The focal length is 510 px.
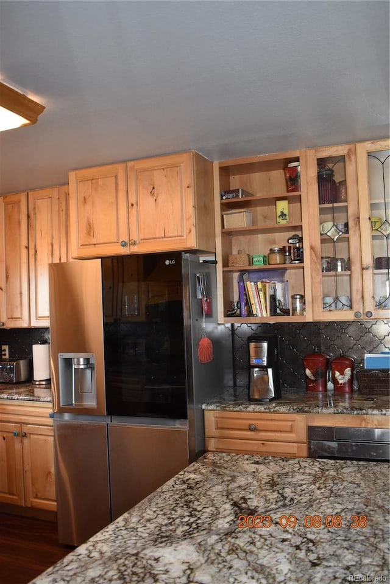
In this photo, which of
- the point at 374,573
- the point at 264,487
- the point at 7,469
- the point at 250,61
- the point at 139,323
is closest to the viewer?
the point at 374,573

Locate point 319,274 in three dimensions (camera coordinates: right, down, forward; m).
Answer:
(0.76, -0.11, 3.13)

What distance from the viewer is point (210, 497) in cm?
147

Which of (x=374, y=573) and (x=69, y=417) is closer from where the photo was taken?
(x=374, y=573)

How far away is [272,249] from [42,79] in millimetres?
1787

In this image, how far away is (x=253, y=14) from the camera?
1.68m

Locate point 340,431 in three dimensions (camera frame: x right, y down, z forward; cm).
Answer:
(81, 77, 283)

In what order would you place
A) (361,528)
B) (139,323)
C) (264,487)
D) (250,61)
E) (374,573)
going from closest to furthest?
(374,573), (361,528), (264,487), (250,61), (139,323)

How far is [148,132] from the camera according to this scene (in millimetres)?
2744

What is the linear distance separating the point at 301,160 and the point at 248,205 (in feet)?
1.67

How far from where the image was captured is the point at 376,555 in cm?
112

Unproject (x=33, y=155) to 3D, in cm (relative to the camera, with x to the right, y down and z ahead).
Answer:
(-98, -83, 310)

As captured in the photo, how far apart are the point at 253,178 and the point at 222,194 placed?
355 mm

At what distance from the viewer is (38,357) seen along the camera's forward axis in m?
4.04

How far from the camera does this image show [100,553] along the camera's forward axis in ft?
3.84

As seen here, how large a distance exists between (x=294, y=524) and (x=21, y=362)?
332 centimetres

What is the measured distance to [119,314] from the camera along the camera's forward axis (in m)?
3.14

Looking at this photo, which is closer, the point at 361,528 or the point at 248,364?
the point at 361,528

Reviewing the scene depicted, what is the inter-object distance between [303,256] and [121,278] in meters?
1.14

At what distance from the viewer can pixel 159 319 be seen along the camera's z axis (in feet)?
9.94

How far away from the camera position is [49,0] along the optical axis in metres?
1.57

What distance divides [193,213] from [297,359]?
4.08ft

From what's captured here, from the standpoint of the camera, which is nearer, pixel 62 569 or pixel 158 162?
pixel 62 569
